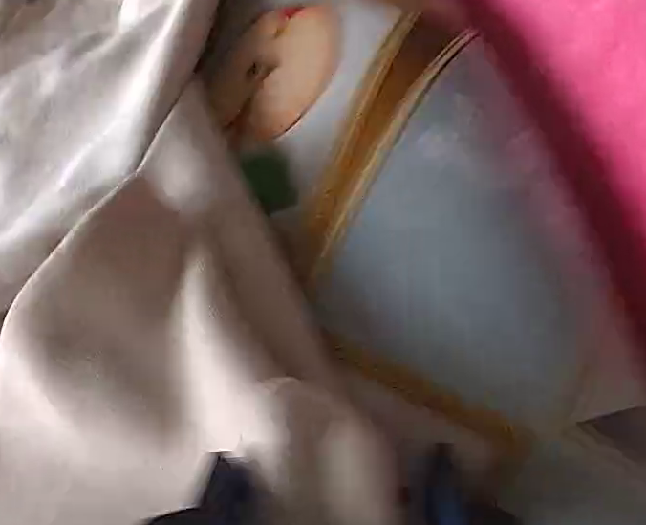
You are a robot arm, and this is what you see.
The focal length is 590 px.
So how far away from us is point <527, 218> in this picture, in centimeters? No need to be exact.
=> Looks like 15 cm.
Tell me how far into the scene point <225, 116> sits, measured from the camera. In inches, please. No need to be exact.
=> 8 in from the camera.
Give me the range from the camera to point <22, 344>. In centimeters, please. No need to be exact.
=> It's 14 cm away.
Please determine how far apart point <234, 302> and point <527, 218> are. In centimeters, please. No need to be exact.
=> Roughly 8 cm.
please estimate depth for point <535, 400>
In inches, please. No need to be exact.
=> 5 in or so.
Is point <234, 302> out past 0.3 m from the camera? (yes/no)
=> No.
